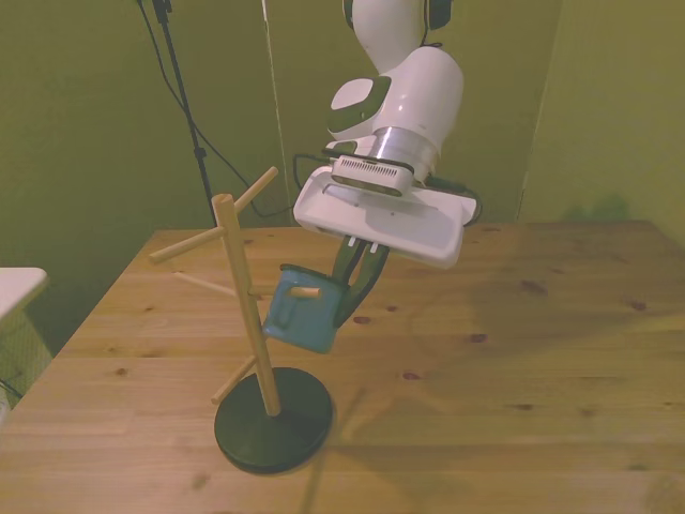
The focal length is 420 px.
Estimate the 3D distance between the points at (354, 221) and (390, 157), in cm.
7.9
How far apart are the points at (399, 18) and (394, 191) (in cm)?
32.3
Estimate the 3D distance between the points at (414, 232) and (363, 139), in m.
0.128
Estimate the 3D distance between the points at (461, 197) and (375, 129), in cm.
13.2
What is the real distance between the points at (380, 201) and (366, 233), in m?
0.041
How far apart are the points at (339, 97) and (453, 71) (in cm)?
14.8
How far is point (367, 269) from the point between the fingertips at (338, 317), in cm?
6.1
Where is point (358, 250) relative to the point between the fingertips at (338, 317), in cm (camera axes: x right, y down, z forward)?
2.1, -7.4, 1.1
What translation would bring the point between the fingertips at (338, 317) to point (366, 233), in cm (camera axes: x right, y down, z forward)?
3.1, -9.1, 0.7
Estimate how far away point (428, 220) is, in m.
0.445
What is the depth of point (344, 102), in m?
0.540
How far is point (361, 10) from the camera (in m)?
0.649
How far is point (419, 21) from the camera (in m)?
0.639
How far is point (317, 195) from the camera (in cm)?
49.9
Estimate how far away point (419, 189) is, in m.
0.460
